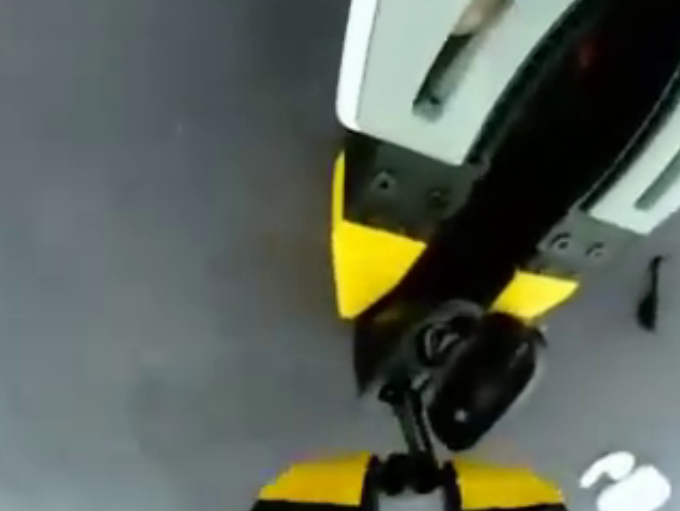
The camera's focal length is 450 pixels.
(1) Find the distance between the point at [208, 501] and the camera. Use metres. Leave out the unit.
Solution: 0.198
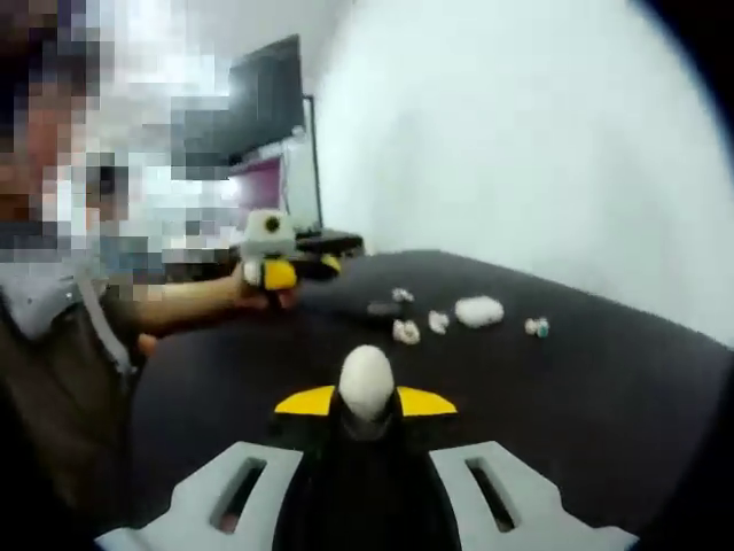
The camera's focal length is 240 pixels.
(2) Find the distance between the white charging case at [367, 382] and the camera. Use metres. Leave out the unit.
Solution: 0.105
